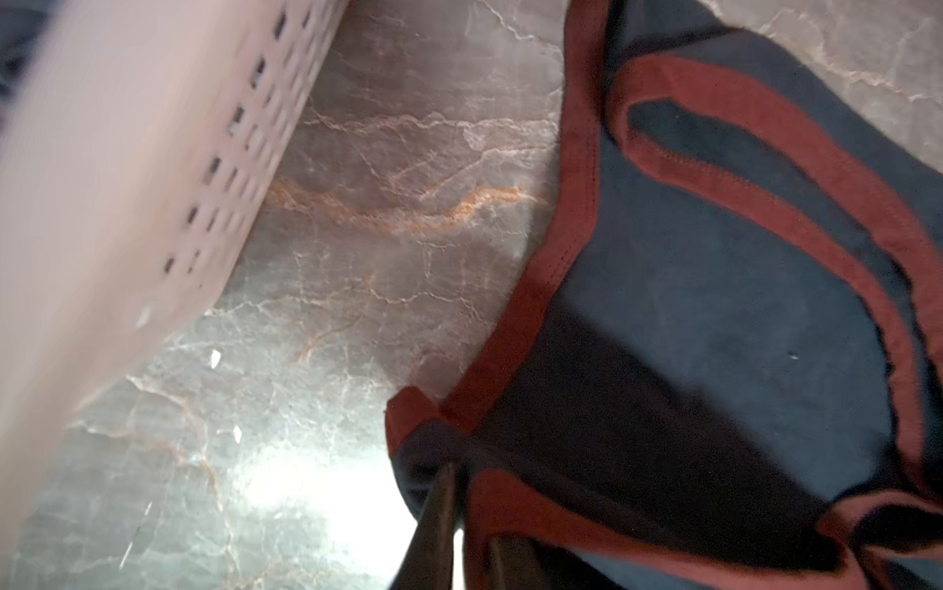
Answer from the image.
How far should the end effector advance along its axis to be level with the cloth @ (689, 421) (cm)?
around 4.7 cm
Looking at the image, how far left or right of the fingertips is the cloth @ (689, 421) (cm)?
right by 10.0 cm
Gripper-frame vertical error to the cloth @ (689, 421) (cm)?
down by 2.9 cm
